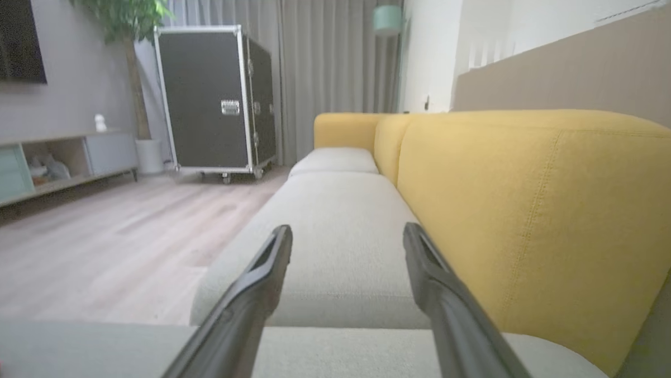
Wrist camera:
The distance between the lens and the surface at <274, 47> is 336 cm.
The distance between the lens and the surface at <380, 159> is 209 cm.
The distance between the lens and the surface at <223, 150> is 253 cm.
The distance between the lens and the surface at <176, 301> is 99 cm.
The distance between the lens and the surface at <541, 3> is 126 cm.
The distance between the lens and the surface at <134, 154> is 264 cm.
